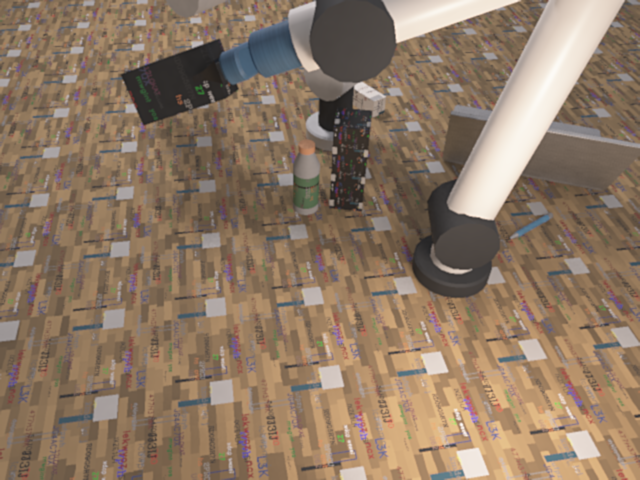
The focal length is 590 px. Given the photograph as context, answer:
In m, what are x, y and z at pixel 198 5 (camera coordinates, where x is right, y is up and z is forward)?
(-0.219, 0.423, 1.071)

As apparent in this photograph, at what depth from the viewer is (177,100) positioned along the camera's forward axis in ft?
2.618

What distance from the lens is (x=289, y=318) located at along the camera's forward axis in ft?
3.182

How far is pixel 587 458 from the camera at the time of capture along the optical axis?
81.0cm

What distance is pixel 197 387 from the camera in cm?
87.0

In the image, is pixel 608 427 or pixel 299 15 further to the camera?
pixel 608 427

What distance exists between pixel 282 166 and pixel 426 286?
1.425ft

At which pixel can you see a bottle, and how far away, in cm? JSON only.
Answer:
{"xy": [306, 179], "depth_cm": 109.9}

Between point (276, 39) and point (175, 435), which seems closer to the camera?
point (276, 39)

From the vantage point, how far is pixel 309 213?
1158 millimetres

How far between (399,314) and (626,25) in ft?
4.778

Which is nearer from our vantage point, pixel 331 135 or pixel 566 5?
pixel 566 5

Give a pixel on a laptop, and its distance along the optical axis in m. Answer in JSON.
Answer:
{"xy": [552, 153], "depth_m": 1.143}

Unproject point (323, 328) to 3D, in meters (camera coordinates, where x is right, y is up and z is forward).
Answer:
(0.006, -0.143, 0.957)

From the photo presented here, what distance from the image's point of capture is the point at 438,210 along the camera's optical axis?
0.966 m

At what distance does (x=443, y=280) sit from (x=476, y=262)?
6.4cm

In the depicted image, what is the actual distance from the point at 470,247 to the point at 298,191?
349mm

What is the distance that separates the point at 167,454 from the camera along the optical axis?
2.606 feet

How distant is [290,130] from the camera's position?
1373 millimetres
